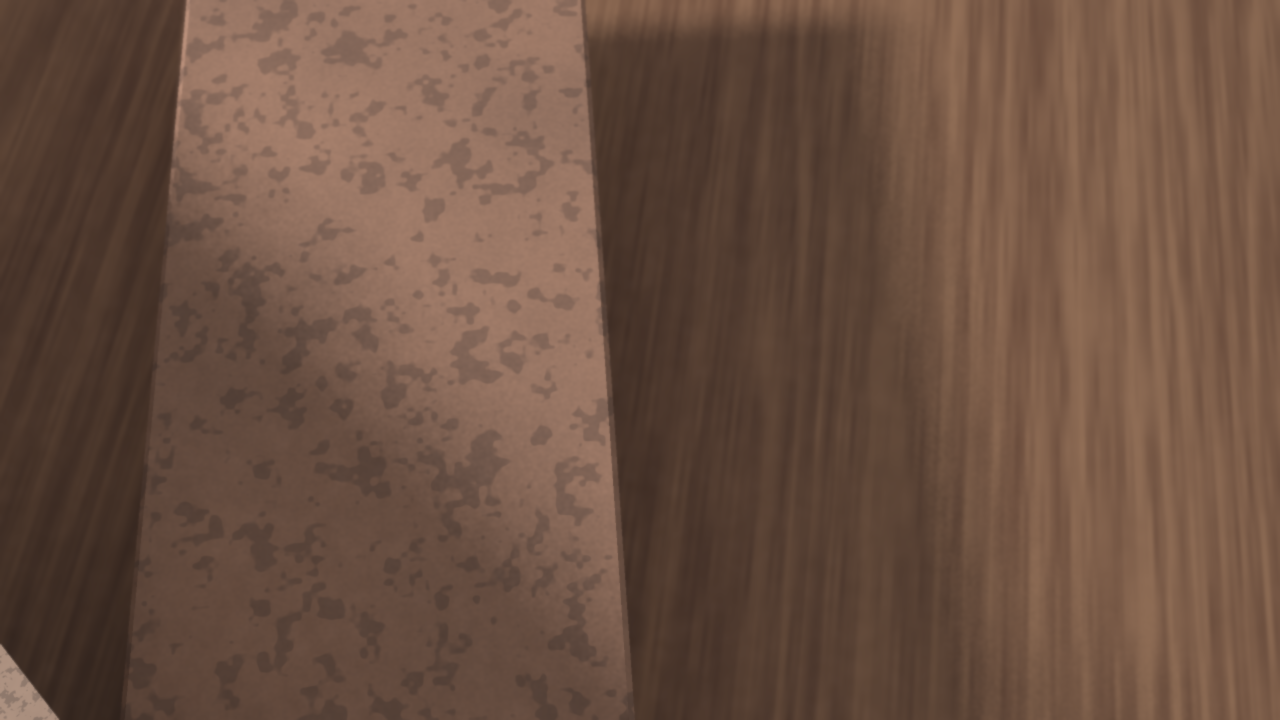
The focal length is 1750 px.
(1) What's the range from the camera to pixel x=578, y=95 in cm? Format: JSON
Solution: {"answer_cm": 28.3}
(2) What's the distance from my viewpoint to pixel x=434, y=122 in cm? Format: JSON
Solution: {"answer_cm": 28.0}
(3) What's the length of the vector from pixel x=371, y=101 to pixel x=434, y=122 in cm? Format: JSON
Solution: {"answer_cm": 1.1}
(4) Please report the distance between the lens and pixel x=394, y=444. Report lengths in cm. Format: JSON
Solution: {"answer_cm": 24.9}
(5) What depth does the camera see pixel x=205, y=309 at in cm? Format: JSON
Solution: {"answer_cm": 26.0}
(6) Give me the direct distance from pixel x=205, y=309 to pixel x=394, y=444. Report lengths in cm. Format: JSON
Solution: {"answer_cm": 3.7}
(7) What's the range from the camera to pixel x=819, y=366 in cm? Format: JSON
Solution: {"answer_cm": 29.2}
